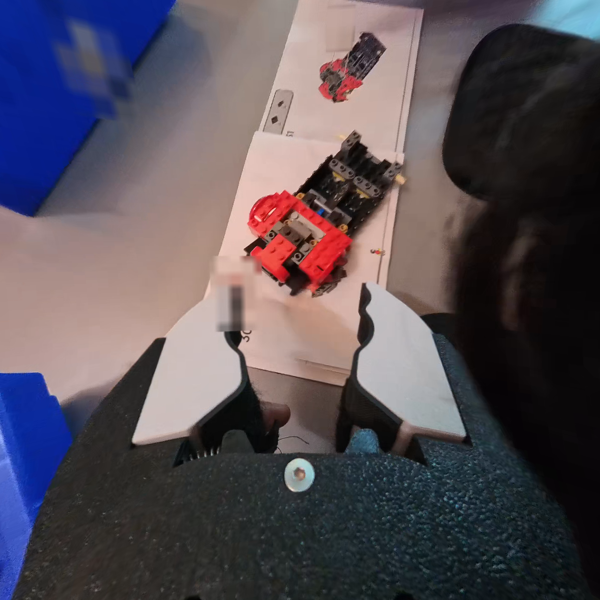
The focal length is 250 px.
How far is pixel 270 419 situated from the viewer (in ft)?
0.544

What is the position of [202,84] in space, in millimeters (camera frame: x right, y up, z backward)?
(-92, 204, -239)

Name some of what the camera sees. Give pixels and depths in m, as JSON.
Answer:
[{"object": "open white instruction booklet", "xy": [282, 168], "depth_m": 0.209}, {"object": "partly built lego car", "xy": [316, 224], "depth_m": 0.182}]

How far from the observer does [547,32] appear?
22.0 cm

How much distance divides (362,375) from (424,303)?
0.132 meters

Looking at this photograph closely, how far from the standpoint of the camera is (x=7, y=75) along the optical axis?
0.528 feet

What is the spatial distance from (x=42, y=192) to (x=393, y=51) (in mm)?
340

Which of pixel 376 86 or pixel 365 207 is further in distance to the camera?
pixel 376 86

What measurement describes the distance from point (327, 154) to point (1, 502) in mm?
279

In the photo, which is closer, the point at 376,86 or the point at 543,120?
the point at 543,120

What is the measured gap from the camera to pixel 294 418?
16.6cm

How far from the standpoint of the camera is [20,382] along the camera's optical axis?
0.128 m

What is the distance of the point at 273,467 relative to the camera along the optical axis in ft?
0.167

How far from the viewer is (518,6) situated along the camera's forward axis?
255mm

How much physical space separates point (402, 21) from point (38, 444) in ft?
1.443

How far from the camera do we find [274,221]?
0.176 m

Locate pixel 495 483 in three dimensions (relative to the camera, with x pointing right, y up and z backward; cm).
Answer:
(4.0, -3.7, -5.1)

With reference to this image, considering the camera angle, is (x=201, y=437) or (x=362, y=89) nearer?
(x=201, y=437)
